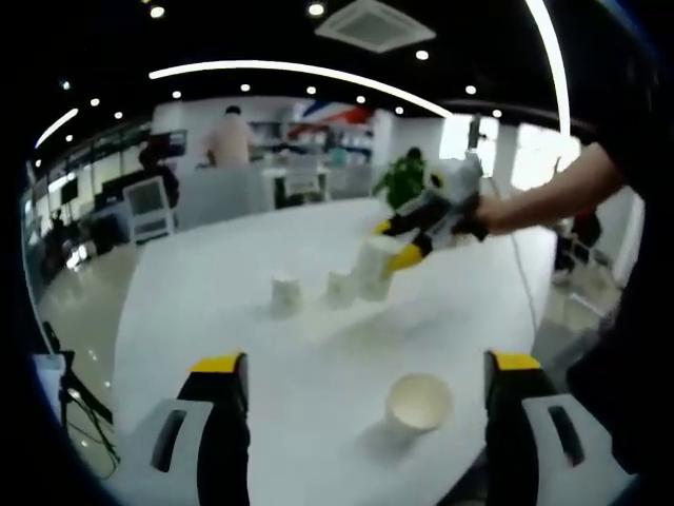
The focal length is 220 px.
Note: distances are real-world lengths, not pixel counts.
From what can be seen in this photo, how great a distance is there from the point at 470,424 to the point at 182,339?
21.04 inches

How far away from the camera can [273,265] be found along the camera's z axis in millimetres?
617

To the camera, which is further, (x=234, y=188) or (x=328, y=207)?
(x=328, y=207)

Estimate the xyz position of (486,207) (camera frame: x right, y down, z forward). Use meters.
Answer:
(0.192, -0.081, 0.303)

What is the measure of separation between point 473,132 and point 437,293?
2067mm

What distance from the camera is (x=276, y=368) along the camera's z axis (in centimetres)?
32.2

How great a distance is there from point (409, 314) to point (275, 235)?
0.587 meters

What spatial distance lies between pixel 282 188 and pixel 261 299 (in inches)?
100.85

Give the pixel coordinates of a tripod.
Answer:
(74, 390)

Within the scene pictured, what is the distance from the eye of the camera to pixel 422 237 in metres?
0.302

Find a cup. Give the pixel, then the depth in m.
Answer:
(374,267), 0.312 m

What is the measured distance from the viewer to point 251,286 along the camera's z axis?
0.513 meters

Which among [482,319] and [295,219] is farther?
[295,219]

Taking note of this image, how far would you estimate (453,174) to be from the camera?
0.265 metres

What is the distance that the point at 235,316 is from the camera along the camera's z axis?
41.3cm

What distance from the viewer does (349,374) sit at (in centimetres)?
32.9

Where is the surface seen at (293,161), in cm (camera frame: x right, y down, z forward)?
(-90.4, -129.2, 266.8)

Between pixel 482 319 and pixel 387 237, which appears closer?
pixel 387 237

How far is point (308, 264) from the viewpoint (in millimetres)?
637

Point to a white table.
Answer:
[212,306]
